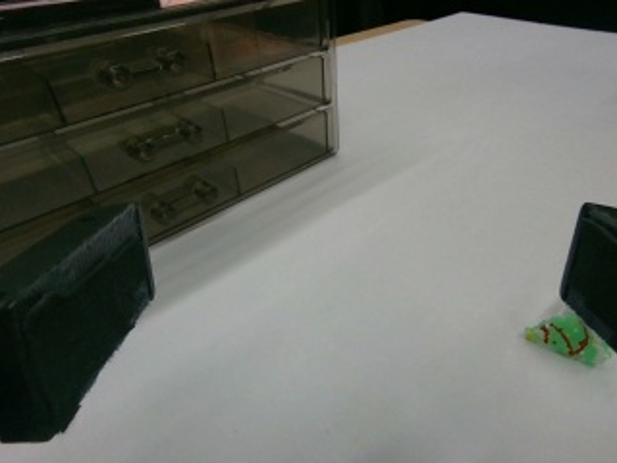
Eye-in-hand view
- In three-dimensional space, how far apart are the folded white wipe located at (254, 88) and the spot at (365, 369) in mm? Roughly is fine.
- no folded white wipe in view
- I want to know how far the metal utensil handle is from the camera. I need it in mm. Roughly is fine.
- metal utensil handle not found
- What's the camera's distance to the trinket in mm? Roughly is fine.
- 146 mm
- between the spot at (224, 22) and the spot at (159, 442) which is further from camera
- the spot at (224, 22)
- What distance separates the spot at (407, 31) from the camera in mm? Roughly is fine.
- 614 mm
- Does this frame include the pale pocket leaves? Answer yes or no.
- no
